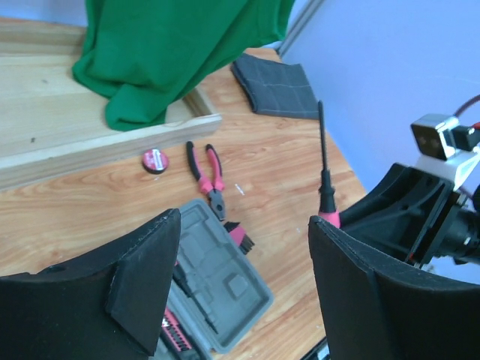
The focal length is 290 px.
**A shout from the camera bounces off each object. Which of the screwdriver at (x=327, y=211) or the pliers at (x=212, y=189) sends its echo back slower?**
the pliers

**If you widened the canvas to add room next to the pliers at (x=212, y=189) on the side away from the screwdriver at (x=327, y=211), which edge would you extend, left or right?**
left

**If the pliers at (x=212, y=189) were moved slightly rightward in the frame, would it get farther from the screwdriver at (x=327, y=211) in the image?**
no

